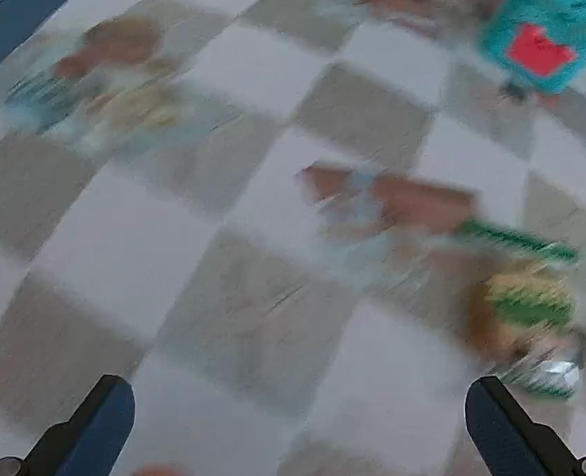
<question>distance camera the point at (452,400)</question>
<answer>Approximately 6.5 in</answer>
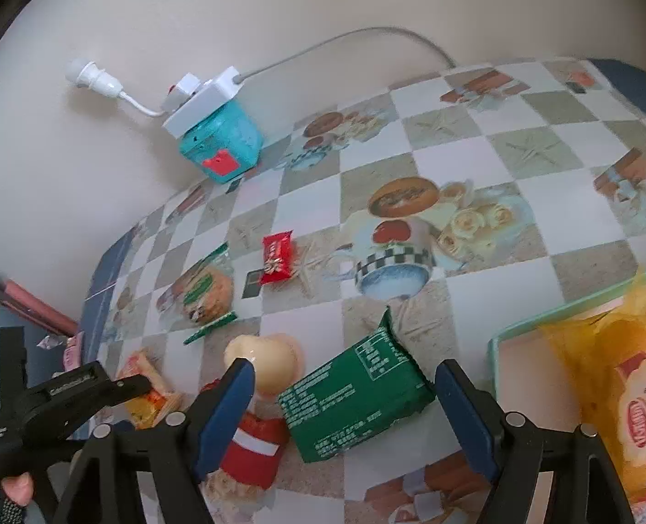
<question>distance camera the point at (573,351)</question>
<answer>Approximately 3.0 in</answer>
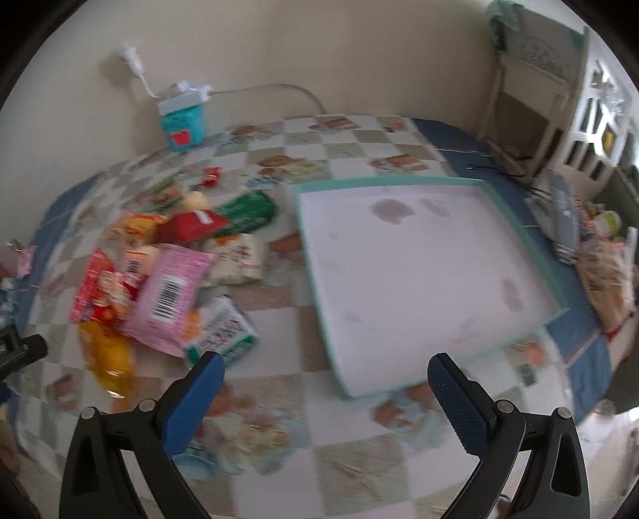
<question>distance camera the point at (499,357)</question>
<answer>Approximately 7.5 in</answer>
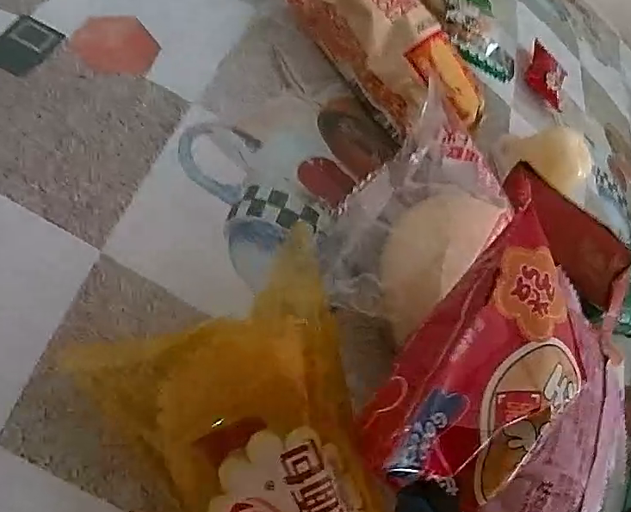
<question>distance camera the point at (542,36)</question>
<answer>Approximately 12.8 in</answer>
